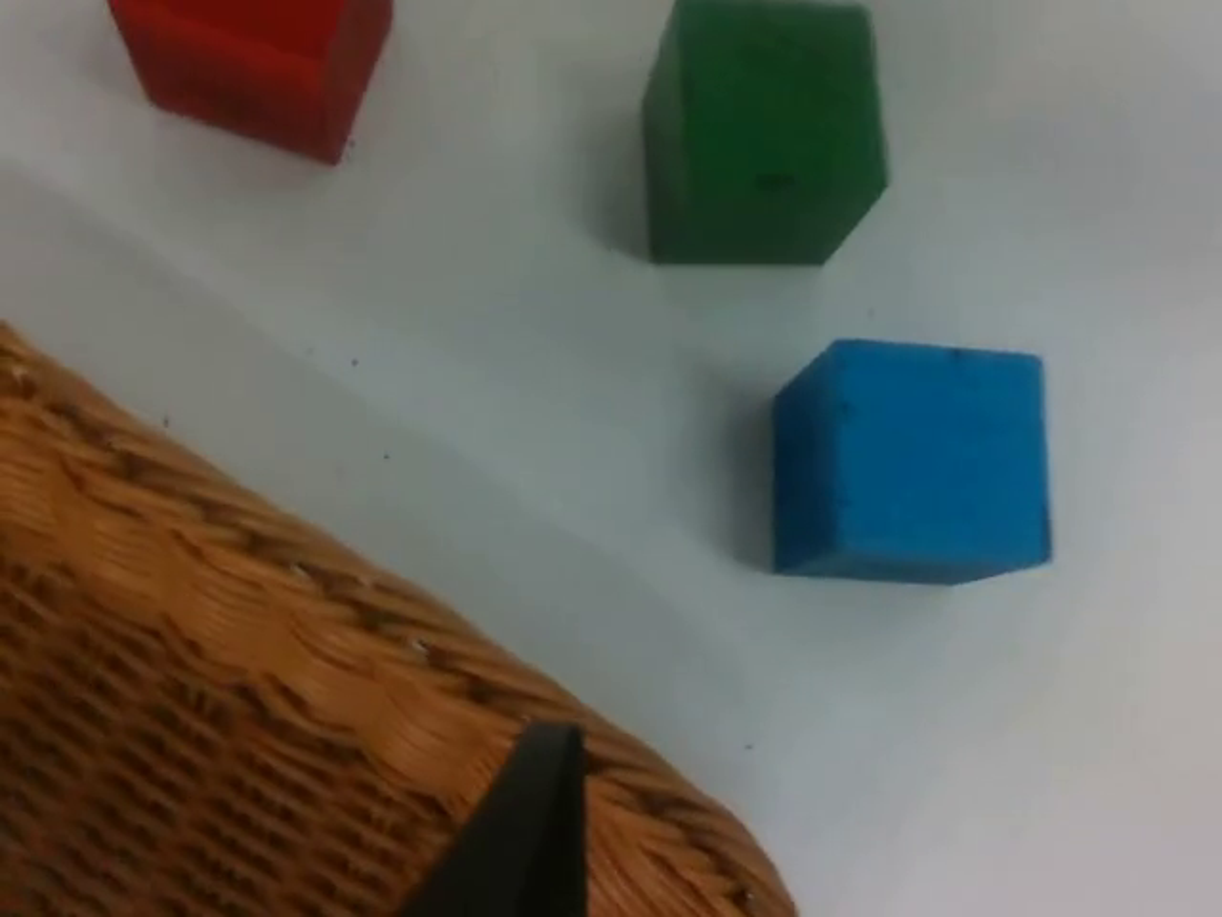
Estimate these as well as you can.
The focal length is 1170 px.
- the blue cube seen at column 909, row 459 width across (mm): 65
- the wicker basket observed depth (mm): 262
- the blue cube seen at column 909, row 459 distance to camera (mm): 260
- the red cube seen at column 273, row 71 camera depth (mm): 269
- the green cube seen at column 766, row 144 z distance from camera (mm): 271
